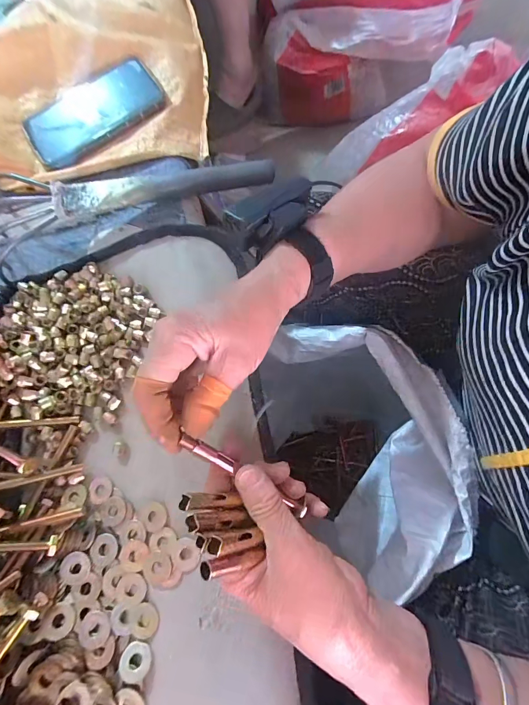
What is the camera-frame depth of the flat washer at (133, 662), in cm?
23.7
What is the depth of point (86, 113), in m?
0.393
